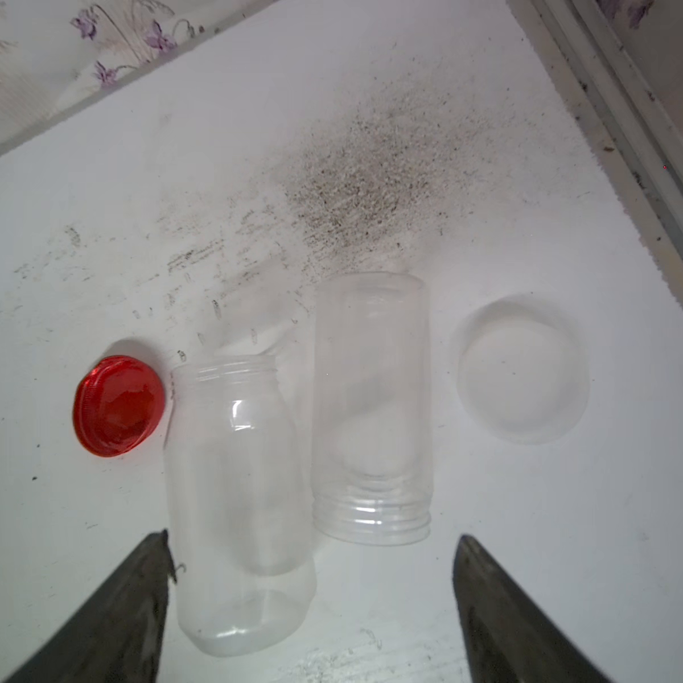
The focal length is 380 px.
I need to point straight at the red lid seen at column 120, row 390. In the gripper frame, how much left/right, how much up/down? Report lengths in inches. left 5.3 in, down 2.4 in
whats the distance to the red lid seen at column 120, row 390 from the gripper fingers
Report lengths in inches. 8.6 in
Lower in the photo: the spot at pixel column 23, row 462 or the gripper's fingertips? the gripper's fingertips
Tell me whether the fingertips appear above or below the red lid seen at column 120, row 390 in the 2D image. below
